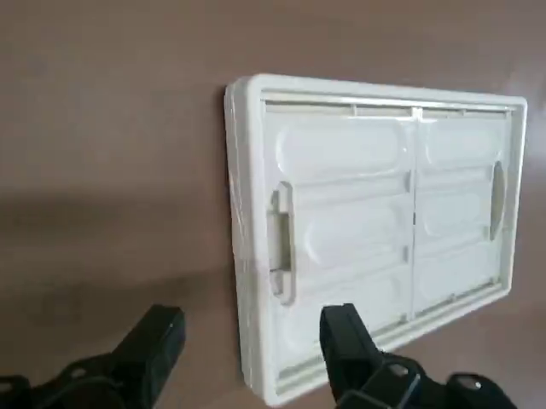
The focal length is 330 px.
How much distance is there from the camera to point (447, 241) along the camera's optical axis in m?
0.416

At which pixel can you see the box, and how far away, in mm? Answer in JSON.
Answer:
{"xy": [375, 221], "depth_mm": 347}

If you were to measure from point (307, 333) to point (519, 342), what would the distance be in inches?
21.60

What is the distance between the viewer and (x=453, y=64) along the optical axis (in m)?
0.431

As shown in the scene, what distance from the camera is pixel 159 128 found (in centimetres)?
25.8

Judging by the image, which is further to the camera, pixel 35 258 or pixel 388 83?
pixel 388 83

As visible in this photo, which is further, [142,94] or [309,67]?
[309,67]

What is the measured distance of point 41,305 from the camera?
23.1 cm

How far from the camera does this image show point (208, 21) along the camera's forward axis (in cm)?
26.7

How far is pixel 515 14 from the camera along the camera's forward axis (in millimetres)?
491

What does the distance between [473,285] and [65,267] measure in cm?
48.6

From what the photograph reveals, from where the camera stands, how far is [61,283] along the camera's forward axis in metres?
0.236

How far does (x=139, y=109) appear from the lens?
249 millimetres

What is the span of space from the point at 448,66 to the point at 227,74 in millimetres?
311

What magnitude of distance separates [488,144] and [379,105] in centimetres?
21.4

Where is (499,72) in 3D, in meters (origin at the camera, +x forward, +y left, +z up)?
(0.487, -0.334, 0.202)

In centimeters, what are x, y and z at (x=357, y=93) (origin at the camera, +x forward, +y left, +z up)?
(29.5, -7.3, 10.3)

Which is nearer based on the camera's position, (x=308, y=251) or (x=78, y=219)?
(x=78, y=219)
